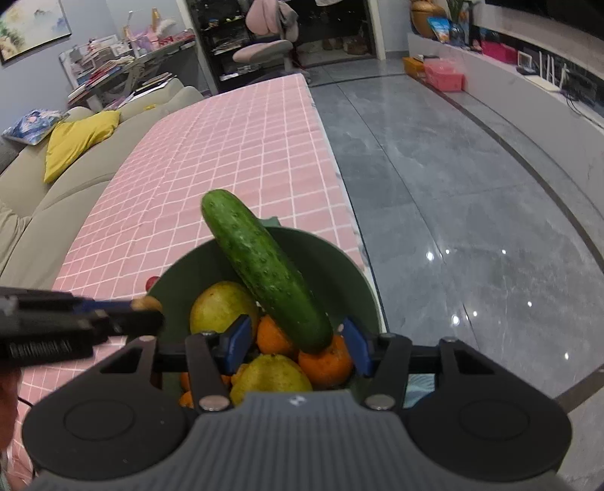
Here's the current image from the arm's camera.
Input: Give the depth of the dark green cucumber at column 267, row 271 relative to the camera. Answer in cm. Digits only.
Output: 18.9
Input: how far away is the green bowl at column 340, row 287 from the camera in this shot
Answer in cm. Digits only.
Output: 21.6
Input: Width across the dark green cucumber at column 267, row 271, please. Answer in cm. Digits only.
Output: 3.6
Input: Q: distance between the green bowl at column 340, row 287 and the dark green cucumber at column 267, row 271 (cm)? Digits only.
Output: 6.2
